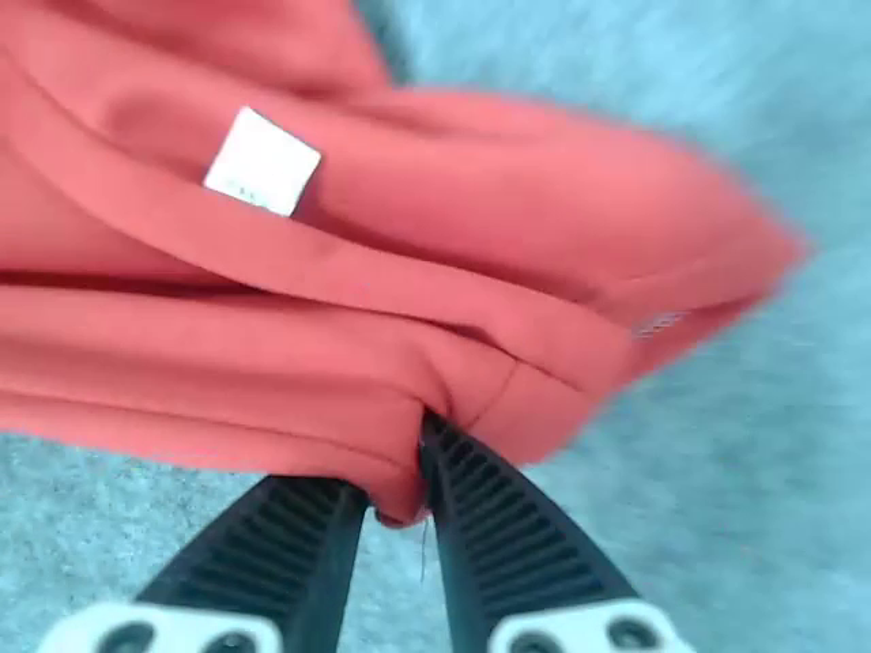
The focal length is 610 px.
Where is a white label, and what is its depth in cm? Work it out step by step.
Position in the image: (261, 161)
Edge pixels: (246, 201), (282, 129)
Span in pixels = sqrt((282 - 246)^2 + (201 - 129)^2) = 80 px
Physical span ≈ 1.6 cm
Depth = focal length * physical span / span in pixels = 610 * 1.6 / 80 = 12.2 cm
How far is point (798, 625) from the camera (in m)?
0.190
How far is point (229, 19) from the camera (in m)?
0.121
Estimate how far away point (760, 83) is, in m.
0.142
